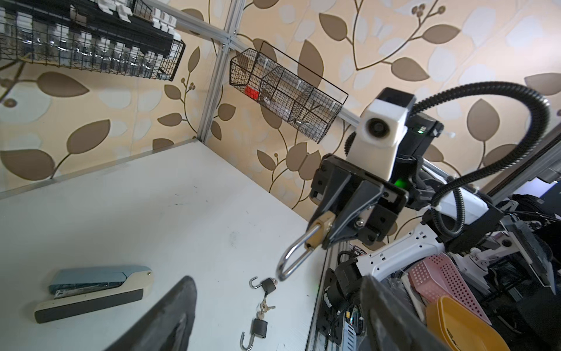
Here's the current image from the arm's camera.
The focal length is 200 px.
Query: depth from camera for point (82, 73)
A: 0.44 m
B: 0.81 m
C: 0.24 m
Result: A
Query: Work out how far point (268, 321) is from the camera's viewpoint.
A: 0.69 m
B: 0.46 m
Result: B
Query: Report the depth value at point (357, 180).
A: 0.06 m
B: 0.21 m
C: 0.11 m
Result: B
